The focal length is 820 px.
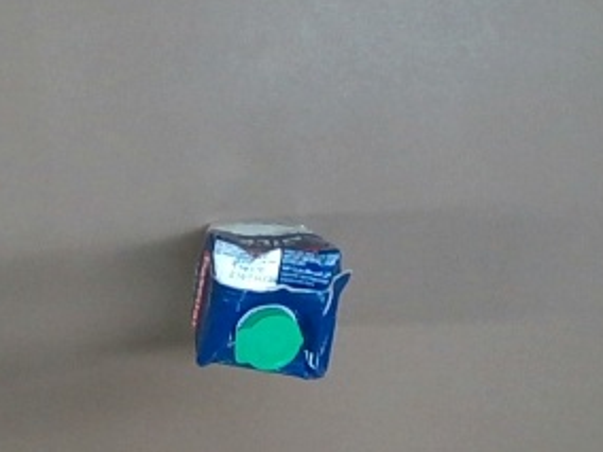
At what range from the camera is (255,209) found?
23.91 inches

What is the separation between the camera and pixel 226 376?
622 mm

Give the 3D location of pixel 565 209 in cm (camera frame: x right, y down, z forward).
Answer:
(18.9, -1.2, 62.4)

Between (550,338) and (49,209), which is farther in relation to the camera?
(550,338)

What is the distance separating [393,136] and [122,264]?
220mm

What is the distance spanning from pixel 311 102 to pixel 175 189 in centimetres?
11.7

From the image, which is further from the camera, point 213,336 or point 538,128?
point 538,128

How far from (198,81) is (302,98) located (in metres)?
0.08

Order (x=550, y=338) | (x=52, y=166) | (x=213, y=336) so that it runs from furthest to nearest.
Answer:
(x=550, y=338) > (x=52, y=166) > (x=213, y=336)

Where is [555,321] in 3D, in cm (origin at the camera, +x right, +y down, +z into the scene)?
(18.5, 7.0, 63.5)

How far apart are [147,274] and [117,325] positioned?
4.6 cm

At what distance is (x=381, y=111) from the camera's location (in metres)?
0.60

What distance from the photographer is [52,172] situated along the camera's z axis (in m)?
0.59

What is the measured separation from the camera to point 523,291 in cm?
63.0

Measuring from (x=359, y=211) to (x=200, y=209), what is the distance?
4.59 inches

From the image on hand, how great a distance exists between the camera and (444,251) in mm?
622

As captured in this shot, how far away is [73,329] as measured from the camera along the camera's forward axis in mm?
609

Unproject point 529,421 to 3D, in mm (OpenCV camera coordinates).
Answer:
(169, 147, 644)

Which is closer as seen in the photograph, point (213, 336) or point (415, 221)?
point (213, 336)

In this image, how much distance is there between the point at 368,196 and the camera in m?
0.61

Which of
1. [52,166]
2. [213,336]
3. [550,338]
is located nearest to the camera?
[213,336]

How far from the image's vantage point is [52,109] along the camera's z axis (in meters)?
0.59
